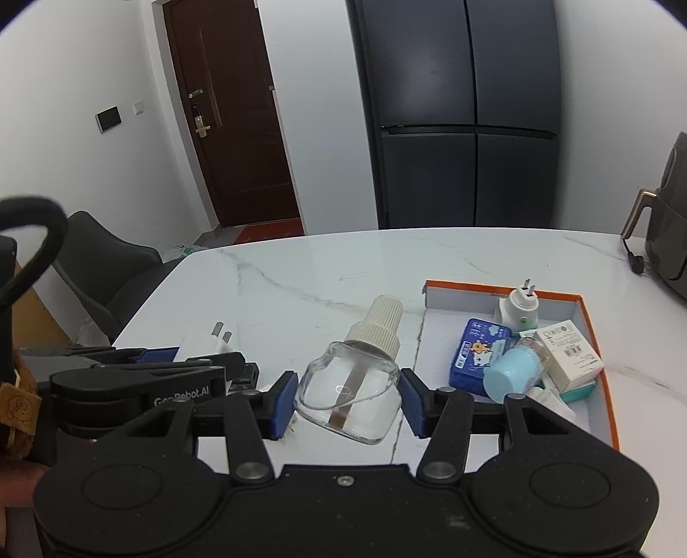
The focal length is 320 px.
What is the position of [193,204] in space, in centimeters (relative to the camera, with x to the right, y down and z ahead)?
(-121.5, -78.3, 227.3)

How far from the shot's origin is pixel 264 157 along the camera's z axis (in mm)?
2126

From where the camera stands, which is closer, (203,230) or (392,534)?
(392,534)

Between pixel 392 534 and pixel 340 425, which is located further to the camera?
pixel 340 425

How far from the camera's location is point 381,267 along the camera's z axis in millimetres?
552

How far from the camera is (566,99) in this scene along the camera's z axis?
927 millimetres

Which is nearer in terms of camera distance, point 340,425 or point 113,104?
point 340,425

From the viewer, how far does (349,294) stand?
0.51m

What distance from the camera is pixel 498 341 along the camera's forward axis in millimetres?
340

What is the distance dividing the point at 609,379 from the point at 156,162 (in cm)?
249.6

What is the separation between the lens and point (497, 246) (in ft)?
1.82

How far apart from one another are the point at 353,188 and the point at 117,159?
147.8 cm

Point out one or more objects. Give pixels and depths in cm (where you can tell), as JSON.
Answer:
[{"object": "clear glass refill bottle", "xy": [350, 388]}, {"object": "orange-rimmed tray", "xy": [439, 342], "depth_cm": 39.9}]

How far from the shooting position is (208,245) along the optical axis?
2.31 m

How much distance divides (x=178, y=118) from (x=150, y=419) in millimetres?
2557

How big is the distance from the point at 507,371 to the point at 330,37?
1262mm

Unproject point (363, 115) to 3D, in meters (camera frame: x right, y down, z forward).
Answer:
(0.070, -0.739, 1.116)

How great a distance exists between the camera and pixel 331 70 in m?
1.00
